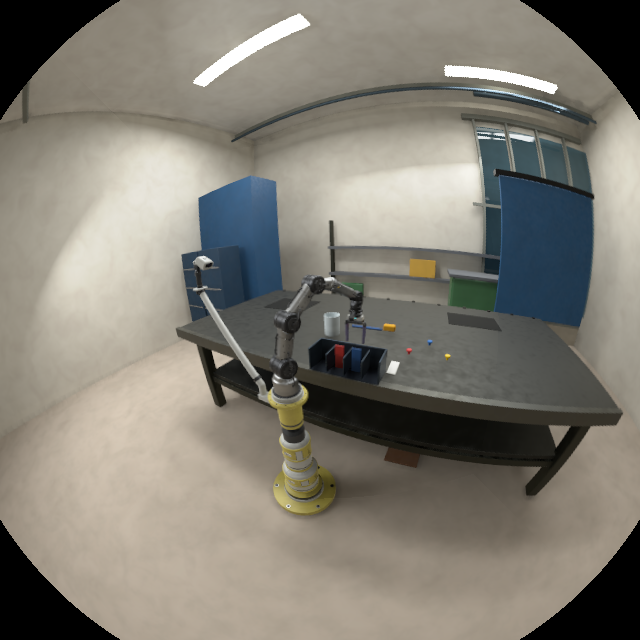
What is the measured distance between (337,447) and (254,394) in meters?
0.786

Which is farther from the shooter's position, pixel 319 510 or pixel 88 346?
pixel 88 346

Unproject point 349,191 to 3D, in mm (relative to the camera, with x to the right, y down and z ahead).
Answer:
(551, -2399, 3757)

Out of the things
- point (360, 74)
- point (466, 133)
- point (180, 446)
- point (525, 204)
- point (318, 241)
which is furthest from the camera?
point (318, 241)

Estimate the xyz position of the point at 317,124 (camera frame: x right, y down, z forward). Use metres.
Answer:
(-0.052, -4.036, 3.474)

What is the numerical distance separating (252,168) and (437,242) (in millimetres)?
4437

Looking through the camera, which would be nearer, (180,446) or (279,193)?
(180,446)

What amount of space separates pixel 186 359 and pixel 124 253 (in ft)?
6.475

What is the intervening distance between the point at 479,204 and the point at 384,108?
2.483 metres

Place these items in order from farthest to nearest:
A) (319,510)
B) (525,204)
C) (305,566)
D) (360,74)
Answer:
(360,74)
(525,204)
(319,510)
(305,566)

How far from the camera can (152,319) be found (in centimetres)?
311.6

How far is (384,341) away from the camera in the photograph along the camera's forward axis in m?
1.330

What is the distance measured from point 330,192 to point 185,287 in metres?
3.229

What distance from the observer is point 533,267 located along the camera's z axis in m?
1.851

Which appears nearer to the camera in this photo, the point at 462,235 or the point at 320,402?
the point at 320,402

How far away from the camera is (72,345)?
1.838 metres

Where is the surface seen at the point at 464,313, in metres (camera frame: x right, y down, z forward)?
(1.282, -0.058, 1.737)

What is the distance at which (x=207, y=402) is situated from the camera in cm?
212.0

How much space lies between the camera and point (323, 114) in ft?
10.740

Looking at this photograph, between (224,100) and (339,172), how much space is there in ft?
8.526

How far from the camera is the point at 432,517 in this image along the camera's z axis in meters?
0.908

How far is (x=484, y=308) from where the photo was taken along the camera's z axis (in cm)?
262.6

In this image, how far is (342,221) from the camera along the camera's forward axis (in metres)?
4.031
